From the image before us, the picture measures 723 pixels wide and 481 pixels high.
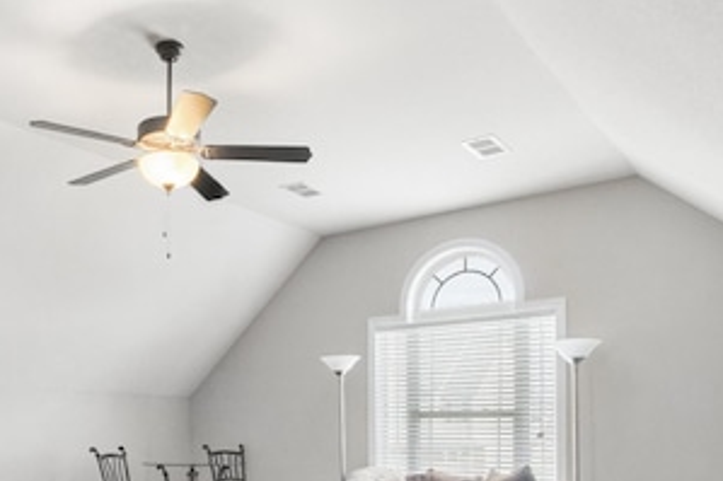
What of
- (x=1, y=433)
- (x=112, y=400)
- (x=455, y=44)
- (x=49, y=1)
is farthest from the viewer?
(x=112, y=400)

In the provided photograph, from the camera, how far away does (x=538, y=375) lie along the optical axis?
644 centimetres

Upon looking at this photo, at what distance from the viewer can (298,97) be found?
4484 millimetres

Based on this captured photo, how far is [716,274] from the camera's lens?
5.91 meters

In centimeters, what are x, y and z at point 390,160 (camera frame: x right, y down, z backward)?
(16, -50, -557)

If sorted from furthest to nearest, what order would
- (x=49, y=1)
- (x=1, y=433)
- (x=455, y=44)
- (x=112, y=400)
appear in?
(x=112, y=400) → (x=1, y=433) → (x=455, y=44) → (x=49, y=1)

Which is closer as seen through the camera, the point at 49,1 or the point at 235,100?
the point at 49,1

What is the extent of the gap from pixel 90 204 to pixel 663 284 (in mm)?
3936

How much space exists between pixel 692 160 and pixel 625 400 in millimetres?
2208

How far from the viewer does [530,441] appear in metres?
6.41

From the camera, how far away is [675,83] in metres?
3.29

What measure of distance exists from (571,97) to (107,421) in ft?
15.4

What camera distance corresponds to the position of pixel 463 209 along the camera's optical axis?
685 cm

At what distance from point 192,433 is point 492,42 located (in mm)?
5373

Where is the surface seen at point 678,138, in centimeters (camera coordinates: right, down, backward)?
(139, -43, -414)

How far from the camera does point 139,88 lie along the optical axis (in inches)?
167

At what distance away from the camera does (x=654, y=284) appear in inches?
240

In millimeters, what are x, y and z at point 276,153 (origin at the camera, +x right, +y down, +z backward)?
(-399, -394, -3858)

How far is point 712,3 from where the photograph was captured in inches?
92.4

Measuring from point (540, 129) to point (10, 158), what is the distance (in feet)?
10.3

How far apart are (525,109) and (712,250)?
1946 millimetres

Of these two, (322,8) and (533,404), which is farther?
(533,404)

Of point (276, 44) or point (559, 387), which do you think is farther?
point (559, 387)
